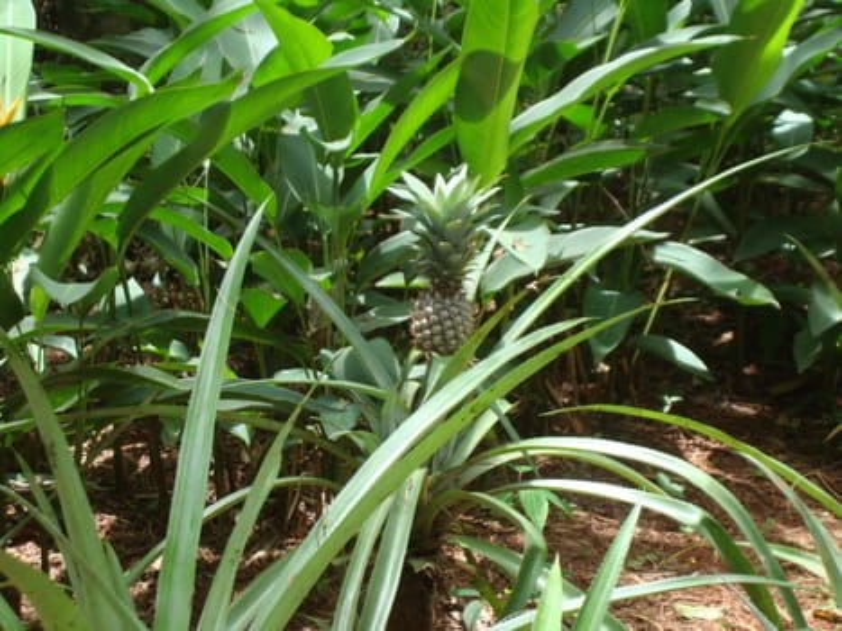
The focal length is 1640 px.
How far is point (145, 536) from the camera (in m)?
2.831
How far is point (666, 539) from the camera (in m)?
2.884
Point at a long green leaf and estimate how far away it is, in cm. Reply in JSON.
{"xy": [617, 242], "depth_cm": 215.9}
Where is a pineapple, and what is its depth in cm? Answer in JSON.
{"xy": [444, 255], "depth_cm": 229.2}
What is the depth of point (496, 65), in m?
2.454
